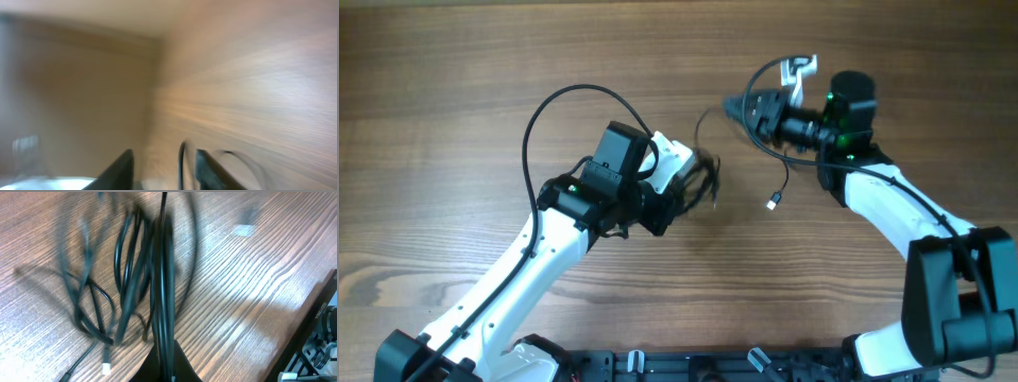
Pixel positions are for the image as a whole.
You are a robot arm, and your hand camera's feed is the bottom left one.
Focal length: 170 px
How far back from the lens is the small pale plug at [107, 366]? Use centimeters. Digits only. 20.8
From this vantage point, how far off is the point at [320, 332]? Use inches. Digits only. 12.3
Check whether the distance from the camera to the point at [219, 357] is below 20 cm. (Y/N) N
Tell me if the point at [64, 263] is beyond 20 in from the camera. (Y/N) N
